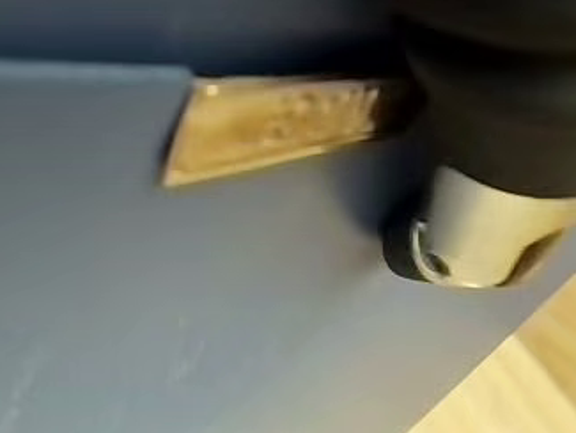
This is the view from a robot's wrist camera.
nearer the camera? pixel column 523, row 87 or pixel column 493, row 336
Pixel column 523, row 87.
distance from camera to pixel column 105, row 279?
About 7.1 cm.
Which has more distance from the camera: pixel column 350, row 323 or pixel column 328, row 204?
Pixel column 350, row 323.
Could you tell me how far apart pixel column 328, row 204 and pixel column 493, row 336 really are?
About 12.3 cm.
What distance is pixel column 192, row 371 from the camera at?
About 9.6 cm.
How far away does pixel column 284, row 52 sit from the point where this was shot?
About 6.6 cm.
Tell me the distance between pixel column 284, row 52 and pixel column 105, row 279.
About 3.7 cm.
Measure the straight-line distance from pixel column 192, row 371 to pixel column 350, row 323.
About 3.8 cm.
